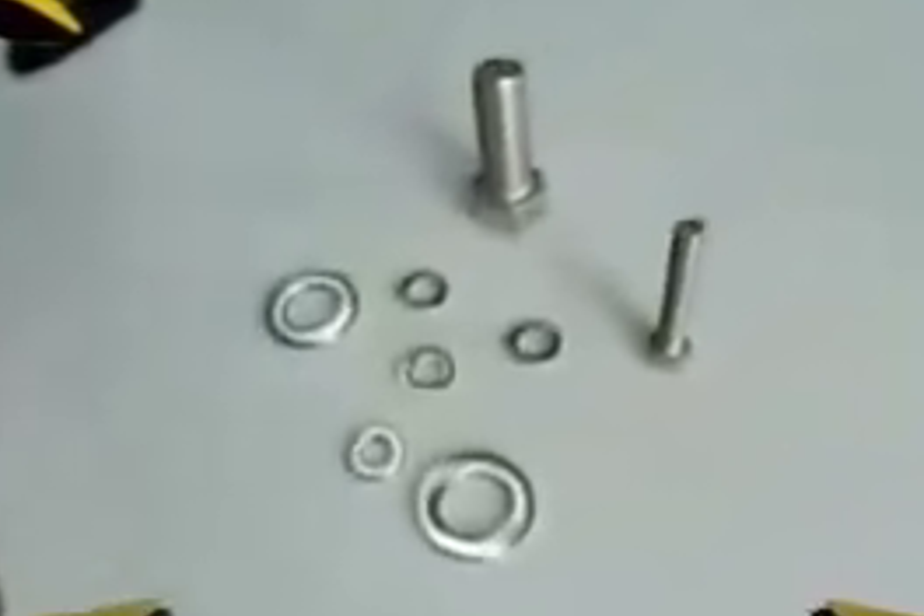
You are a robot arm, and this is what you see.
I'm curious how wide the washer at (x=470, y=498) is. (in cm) ~4 cm
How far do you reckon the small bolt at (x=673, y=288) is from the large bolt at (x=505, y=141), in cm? ~8 cm
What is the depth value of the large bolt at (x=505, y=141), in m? ~0.26 m
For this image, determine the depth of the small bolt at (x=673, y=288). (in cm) ~22 cm
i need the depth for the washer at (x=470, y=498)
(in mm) ~217 mm
